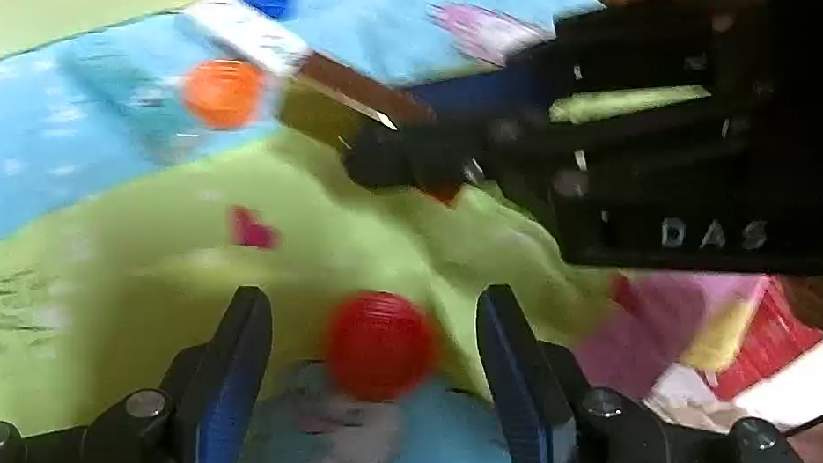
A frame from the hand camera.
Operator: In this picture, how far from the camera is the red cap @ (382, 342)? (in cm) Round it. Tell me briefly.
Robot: About 14 cm.
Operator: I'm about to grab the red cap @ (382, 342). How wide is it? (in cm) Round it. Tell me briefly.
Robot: 3 cm wide.
